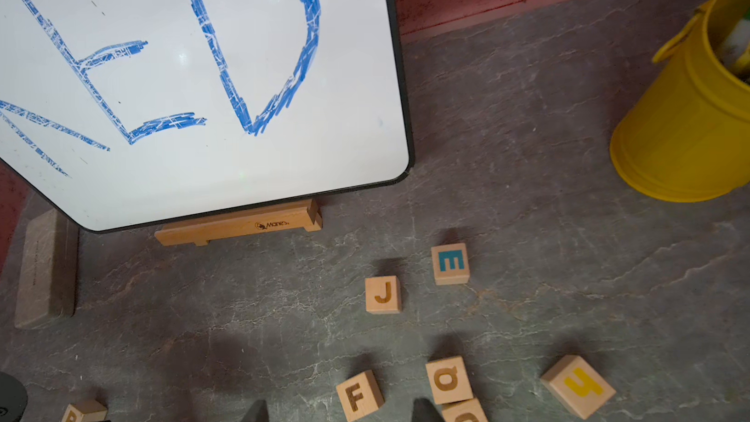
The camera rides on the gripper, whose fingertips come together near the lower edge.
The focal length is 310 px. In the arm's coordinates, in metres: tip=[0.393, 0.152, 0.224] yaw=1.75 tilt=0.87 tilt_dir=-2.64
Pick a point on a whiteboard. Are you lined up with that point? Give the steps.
Whiteboard: pixel (187, 70)
Where the gripper would land if it went straight down: (419, 383)
Offset right in the image ≈ -0.134 m
Offset up in the image ≈ 0.209 m
Image right, in the arm's axes = (cos(yaw), sin(yaw)) = (cos(1.75), sin(1.75)) = (-0.178, 0.984)
Image up, in the arm's axes = (-sin(yaw), cos(yaw)) = (-0.984, -0.178)
Move = offset right * image right + offset up * image up = -0.134 * (-0.178, 0.984) + 0.209 * (-0.984, -0.178) = (-0.182, -0.169) m
New position = tip + move = (0.393, 0.152) + (-0.182, -0.169) = (0.211, -0.017) m
Length of the move = sqrt((-0.182)^2 + (-0.169)^2) = 0.248 m
Lined up (within 0.02 m)? 0.248 >= 0.02, so no
